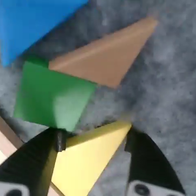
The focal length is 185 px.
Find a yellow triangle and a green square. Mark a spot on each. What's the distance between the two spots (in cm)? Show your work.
Yellow triangle: at (83, 165), depth ≈ 13.5 cm
Green square: at (52, 98), depth ≈ 10.3 cm
Offset in the image plane ≈ 5.2 cm
Depth offset = 13.5 - 10.3 = 3.2 cm
Total distance = √(offset in the image plane² + depth offset²) = √(5.2² + 3.2²) = 6.1 cm
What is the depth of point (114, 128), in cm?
11.5
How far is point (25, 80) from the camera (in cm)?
9.5
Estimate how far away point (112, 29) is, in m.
0.08
